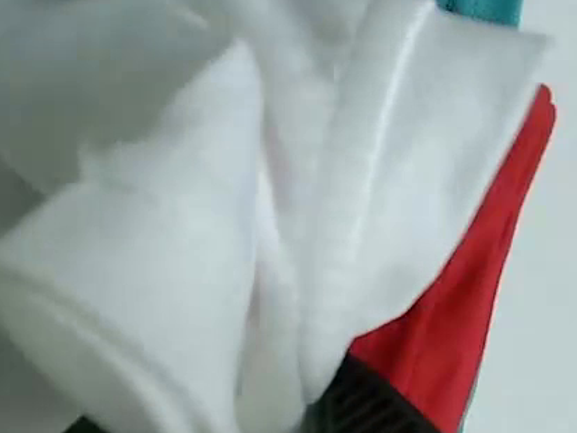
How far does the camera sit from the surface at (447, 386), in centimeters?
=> I'd estimate 16.5 centimeters.
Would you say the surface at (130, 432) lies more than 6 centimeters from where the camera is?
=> yes
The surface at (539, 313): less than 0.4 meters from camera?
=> yes
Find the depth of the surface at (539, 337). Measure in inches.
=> Around 9.9 inches.
